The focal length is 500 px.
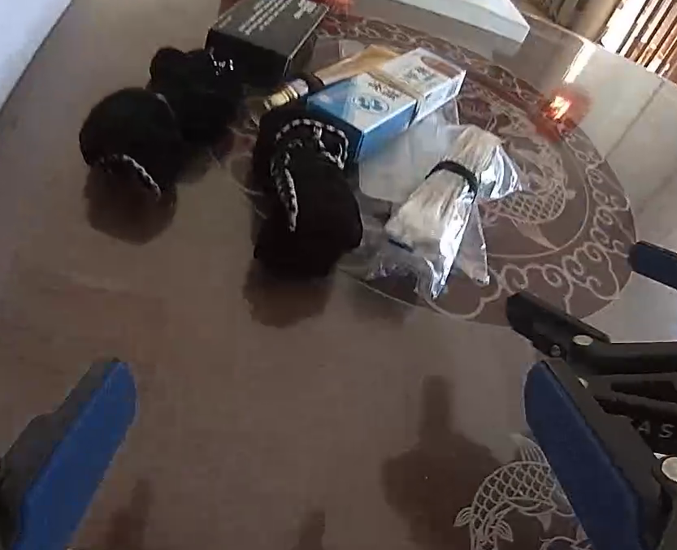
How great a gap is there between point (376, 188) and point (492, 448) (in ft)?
0.478

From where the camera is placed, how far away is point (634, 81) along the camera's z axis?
0.602 metres

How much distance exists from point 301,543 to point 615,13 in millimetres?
2830

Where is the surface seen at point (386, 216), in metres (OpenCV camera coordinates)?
(0.025, -0.031, 0.262)

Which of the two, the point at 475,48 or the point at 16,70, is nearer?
the point at 16,70

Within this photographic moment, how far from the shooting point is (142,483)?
6.19 inches

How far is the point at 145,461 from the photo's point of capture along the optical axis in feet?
0.533

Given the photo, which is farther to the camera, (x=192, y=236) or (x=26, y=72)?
(x=26, y=72)

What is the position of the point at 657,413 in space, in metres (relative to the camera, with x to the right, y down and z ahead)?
(0.096, 0.044, 0.125)

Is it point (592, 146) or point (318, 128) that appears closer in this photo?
point (318, 128)

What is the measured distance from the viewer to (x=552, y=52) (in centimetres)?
53.7

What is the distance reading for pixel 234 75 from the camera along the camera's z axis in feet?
0.853

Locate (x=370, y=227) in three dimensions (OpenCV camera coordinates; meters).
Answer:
(0.017, -0.025, 0.261)

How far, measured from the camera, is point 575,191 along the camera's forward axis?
13.92 inches

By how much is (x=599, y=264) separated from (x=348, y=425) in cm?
21.7

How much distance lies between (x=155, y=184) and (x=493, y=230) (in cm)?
19.5

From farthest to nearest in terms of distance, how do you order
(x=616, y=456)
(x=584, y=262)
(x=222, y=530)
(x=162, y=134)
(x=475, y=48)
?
1. (x=475, y=48)
2. (x=584, y=262)
3. (x=162, y=134)
4. (x=222, y=530)
5. (x=616, y=456)

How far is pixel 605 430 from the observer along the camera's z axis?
83mm

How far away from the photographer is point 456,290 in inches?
10.05

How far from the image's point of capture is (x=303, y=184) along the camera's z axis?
0.676 ft

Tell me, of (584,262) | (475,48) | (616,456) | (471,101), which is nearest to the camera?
(616,456)

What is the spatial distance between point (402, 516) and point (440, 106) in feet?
0.869

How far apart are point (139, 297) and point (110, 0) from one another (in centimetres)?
27.8
